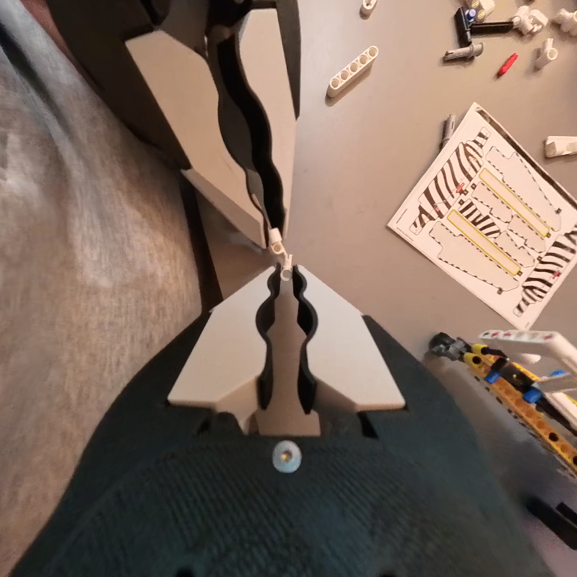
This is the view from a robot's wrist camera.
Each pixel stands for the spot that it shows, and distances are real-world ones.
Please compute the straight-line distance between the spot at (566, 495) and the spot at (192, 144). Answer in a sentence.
Measured in 3D, the distance from the spot at (566, 495) to the spot at (192, 144) is 38.4 centimetres.
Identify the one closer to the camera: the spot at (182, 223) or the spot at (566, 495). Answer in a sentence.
Of the two, the spot at (182, 223) and the spot at (566, 495), the one nearest the camera is the spot at (182, 223).
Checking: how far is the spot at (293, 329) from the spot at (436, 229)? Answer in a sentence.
The real-world distance between the spot at (293, 329) and the spot at (436, 229) is approximately 12.8 centimetres.
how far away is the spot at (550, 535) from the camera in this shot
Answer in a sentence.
The camera is separated from the spot at (550, 535) by 21.2 centimetres.
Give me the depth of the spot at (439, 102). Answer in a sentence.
Seen from the camera, the spot at (439, 102) lies at a depth of 17.3 centimetres.
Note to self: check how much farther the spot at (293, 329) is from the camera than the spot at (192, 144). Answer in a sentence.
Relative to the spot at (192, 144), the spot at (293, 329) is further back by 7.7 centimetres.
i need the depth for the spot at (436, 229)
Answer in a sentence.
The spot at (436, 229) has a depth from the camera of 17.9 centimetres.
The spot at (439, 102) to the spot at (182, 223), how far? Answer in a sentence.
The Euclidean distance from the spot at (439, 102) to the spot at (182, 223) measures 19.7 centimetres.
